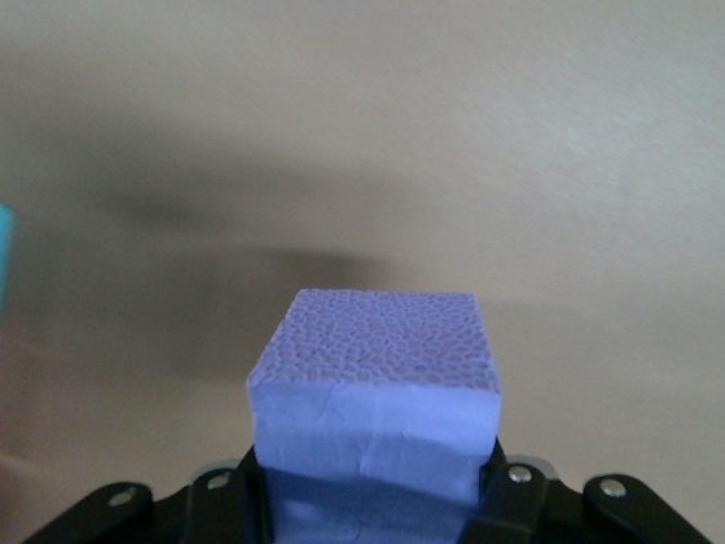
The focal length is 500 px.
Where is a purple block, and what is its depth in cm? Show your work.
Location: (376, 389)
Opposite edges: (254, 420), (497, 420)
Span in the image = 497 - 254 = 243 px
True span ≈ 5.3 cm
Distance = focal length * true span / span in the image = 500 * 5.3 / 243 = 10.9 cm
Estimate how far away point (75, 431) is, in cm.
26.5
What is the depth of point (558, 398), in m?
0.26
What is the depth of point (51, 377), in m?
0.26
